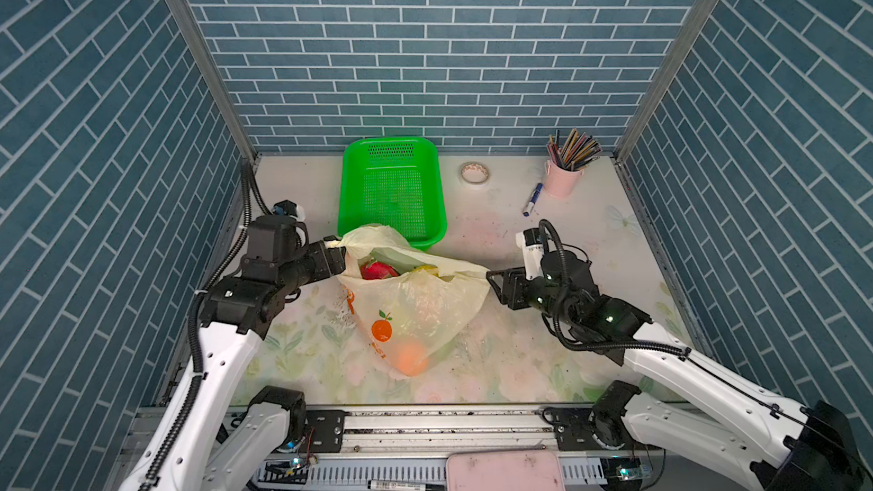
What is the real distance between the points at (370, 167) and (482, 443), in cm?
75.2
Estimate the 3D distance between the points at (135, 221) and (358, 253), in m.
0.444
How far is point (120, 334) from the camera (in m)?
0.727
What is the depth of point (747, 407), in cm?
44.8
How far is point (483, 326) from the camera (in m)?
0.891
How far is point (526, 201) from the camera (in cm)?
111.7
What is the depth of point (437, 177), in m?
1.059
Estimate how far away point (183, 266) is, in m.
0.928
